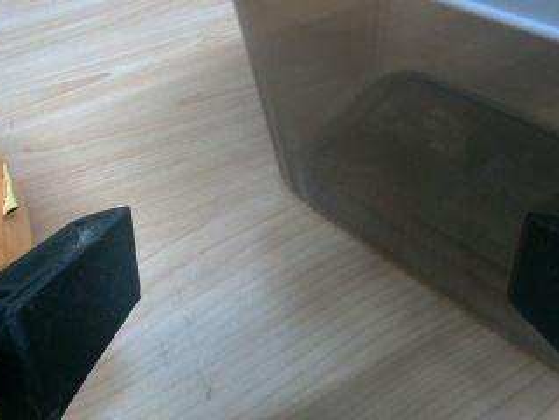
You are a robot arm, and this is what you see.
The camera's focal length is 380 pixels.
How far does point (137, 310) sit from point (55, 158), in inches?
Answer:
4.4
How far does point (49, 77) sit from point (240, 216), in inches?
Answer:
7.2
How far does point (175, 210) sit from point (126, 77), in inches?
Answer:
4.8
the camera and point (49, 77) less than 20 in apart? True or false?
Answer:
True.
Tell me how far into the scene point (240, 216) sits, measured from the camera. Report lengths in inches.
Answer:
7.2
Estimate how far from the lens point (69, 90) is. Report lengths in inches.
Answer:
9.9
What's the z-distance of point (175, 210) from the camera, in inches?
Answer:
7.4
Need the farther of point (55, 158) and point (137, 310) from the camera.
Answer:
point (55, 158)
